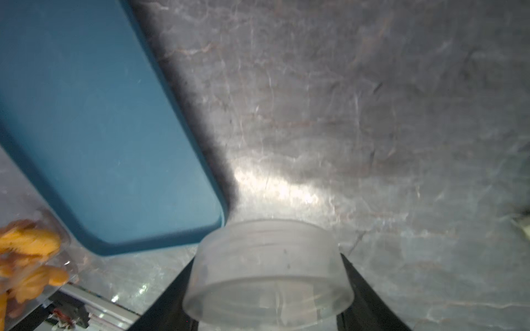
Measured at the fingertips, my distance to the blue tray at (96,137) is 7.3 in.
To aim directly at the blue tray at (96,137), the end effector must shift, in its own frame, up.
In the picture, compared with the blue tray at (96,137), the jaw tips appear lower.
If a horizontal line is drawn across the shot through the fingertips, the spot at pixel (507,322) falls below it.
